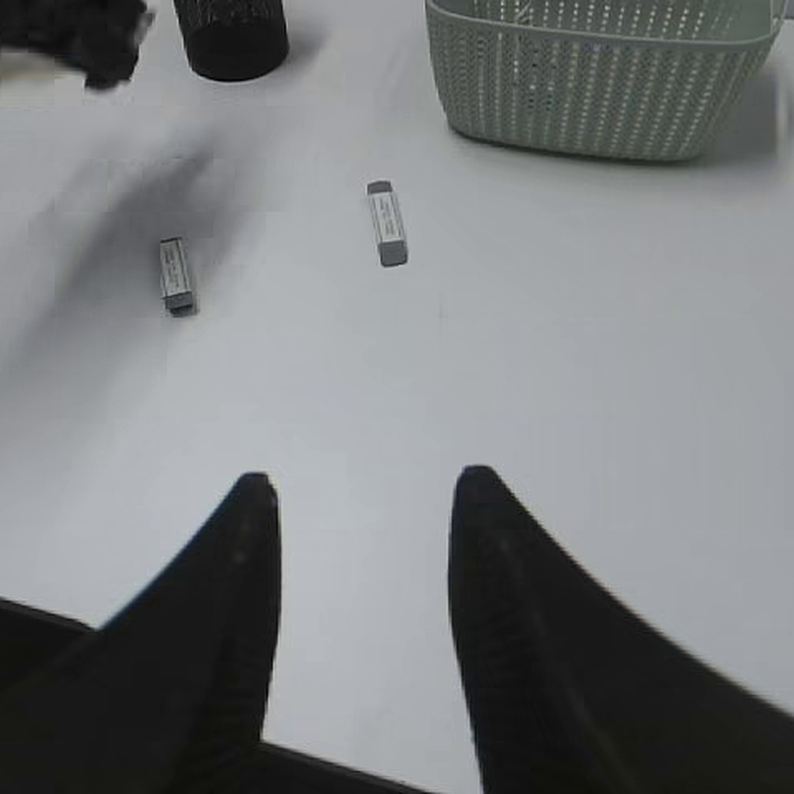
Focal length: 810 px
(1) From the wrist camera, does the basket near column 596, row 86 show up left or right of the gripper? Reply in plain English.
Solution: To line up with the basket, the gripper must shift right.
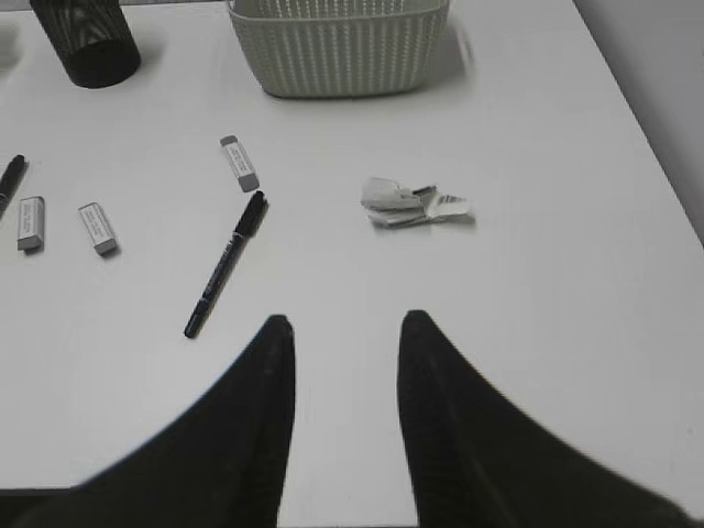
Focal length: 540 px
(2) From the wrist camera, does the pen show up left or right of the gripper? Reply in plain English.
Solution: To line up with the pen, the gripper must shift left.
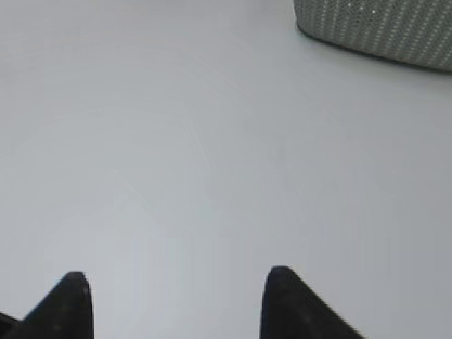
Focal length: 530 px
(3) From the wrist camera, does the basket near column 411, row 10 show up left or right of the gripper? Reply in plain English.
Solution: To line up with the basket near column 411, row 10, the gripper must shift right.
